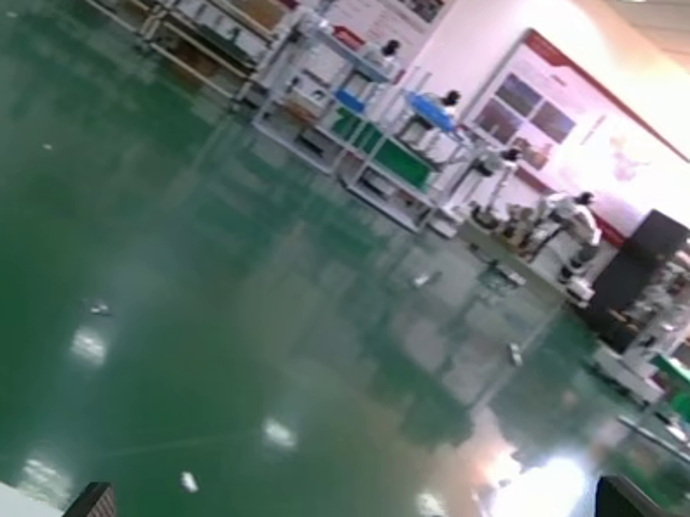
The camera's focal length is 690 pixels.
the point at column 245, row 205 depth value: 4328 millimeters
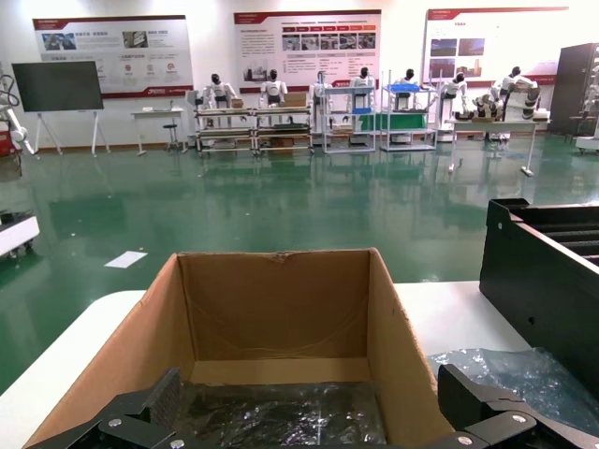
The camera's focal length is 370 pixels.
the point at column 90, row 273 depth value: 2434 millimeters
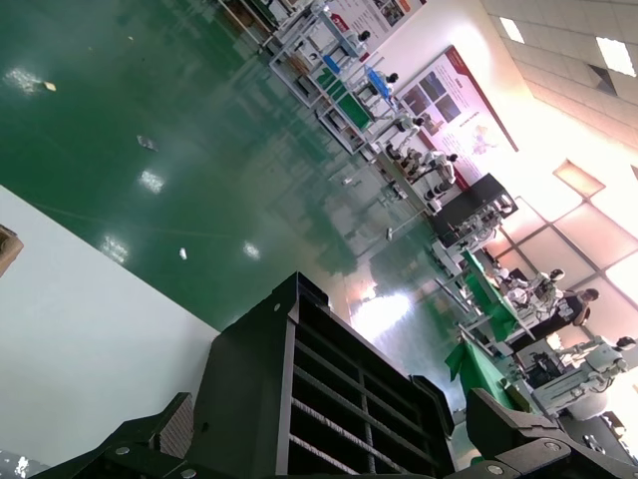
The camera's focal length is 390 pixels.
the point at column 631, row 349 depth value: 5152 millimeters
